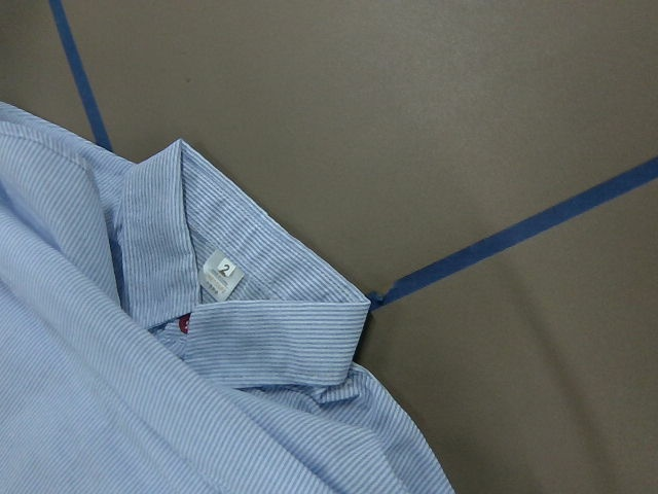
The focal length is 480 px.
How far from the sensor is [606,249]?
0.24 metres

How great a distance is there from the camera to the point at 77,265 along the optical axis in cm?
27.7

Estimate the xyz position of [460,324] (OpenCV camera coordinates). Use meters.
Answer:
(0.069, 0.042, 0.254)

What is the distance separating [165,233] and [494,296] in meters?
0.20

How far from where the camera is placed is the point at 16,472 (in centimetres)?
29.6

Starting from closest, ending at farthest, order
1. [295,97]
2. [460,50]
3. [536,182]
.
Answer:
1. [536,182]
2. [460,50]
3. [295,97]

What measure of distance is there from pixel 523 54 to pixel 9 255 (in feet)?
1.06

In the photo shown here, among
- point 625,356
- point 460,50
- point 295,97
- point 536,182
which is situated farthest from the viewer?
point 295,97

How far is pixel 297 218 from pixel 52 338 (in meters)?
0.18

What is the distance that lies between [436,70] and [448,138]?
0.04 m

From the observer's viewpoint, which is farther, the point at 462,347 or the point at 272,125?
the point at 272,125

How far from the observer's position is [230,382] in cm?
27.5

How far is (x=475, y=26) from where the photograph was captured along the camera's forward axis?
0.902 feet

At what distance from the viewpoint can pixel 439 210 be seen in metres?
0.27

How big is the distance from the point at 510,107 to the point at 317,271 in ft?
0.46

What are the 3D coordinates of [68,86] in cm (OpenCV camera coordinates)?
(-18.9, -11.4, 34.3)

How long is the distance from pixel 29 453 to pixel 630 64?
1.374ft

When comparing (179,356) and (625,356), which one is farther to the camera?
(179,356)

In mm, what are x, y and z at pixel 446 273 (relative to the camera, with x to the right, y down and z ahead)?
(64, 15, 260)

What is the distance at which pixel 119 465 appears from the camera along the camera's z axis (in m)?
0.28

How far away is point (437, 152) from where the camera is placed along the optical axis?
270 mm

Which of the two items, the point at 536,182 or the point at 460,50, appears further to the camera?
the point at 460,50

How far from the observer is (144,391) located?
0.843 ft
